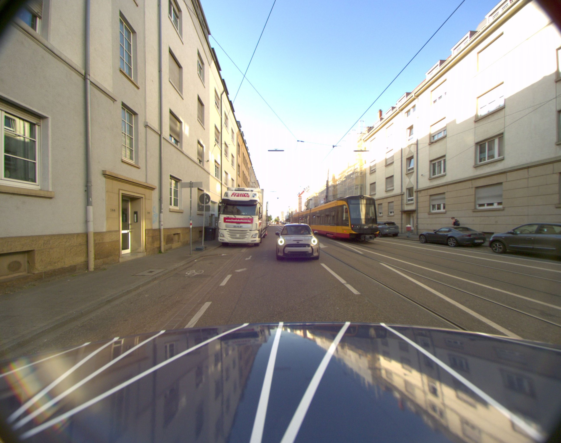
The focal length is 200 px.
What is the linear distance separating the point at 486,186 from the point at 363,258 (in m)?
12.4

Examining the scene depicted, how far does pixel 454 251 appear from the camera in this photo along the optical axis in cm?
1107

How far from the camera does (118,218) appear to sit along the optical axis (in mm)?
6686

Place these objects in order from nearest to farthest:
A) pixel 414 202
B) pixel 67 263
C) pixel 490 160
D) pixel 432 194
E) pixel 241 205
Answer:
pixel 67 263 < pixel 241 205 < pixel 490 160 < pixel 432 194 < pixel 414 202

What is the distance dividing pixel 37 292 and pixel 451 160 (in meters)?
23.8

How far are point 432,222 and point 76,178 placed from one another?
920 inches

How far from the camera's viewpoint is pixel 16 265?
4.17m

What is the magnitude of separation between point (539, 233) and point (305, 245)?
10007 millimetres

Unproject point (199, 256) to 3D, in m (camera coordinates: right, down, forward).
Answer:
(-3.80, 1.50, 9.10)

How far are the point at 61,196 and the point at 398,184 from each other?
26787 mm

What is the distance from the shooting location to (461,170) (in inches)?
608

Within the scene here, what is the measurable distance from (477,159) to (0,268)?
2304 centimetres

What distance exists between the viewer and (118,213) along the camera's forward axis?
6715mm

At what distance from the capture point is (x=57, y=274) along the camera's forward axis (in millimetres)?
4796

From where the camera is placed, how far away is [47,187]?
182 inches

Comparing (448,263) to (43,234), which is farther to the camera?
(448,263)

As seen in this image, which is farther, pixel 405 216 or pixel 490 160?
pixel 405 216

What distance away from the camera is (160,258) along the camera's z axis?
8414 millimetres

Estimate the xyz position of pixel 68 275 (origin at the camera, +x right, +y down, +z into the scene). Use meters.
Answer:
(-5.45, 1.33, 5.03)

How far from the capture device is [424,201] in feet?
62.8

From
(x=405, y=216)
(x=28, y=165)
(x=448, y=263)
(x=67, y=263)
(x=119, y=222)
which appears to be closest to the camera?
(x=28, y=165)

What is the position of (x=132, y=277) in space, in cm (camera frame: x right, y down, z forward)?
(-424, 153, 560)

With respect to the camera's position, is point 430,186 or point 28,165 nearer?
point 28,165
